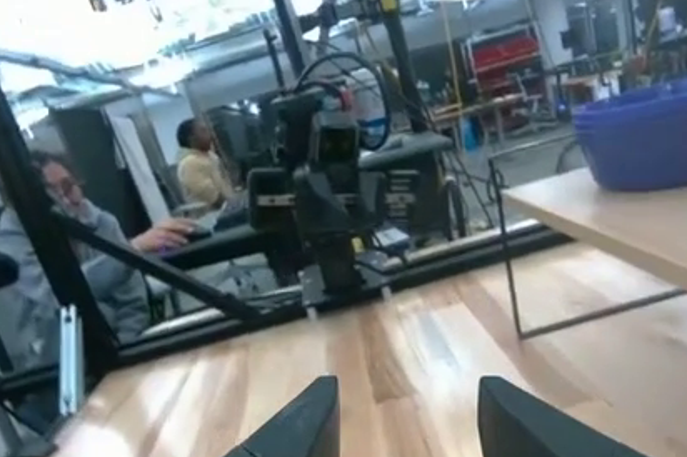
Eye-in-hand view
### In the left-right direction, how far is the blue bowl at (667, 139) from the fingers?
It's 0.182 meters right.

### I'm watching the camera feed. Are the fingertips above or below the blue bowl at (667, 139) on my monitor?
The fingertips appear below the blue bowl at (667, 139) in the photo.

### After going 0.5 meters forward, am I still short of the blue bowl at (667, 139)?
Nope.

